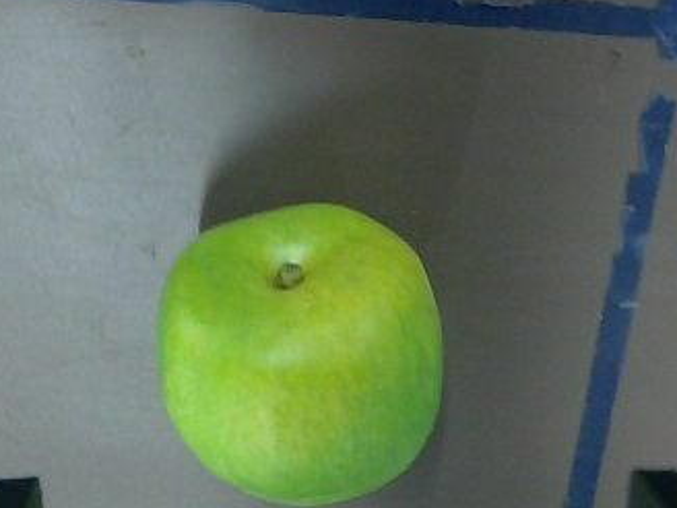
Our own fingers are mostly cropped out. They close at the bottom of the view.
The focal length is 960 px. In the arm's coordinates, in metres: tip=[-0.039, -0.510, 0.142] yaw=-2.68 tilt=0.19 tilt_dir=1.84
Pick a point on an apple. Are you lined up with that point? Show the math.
Apple: pixel (298, 310)
Spot straight below the gripper: (317, 251)
Offset right in the picture ≈ -0.005 m
Offset up in the picture ≈ -0.009 m
Picture right, in the arm's axes = (cos(yaw), sin(yaw)) = (cos(-2.68), sin(-2.68)) = (-0.895, -0.445)
Picture up, in the arm's axes = (-sin(yaw), cos(yaw)) = (0.445, -0.895)
Move = offset right × picture right + offset up × picture up = -0.005 × (-0.895, -0.445) + (-0.009) × (0.445, -0.895) = (0.000, 0.010) m
Goal = tip + move = (-0.039, -0.510) + (0.000, 0.010) = (-0.039, -0.500) m
Distance to move = √(0.000² + 0.010²) = 0.010 m
Lined up (within 0.02 m)? 0.010 < 0.02, so yes
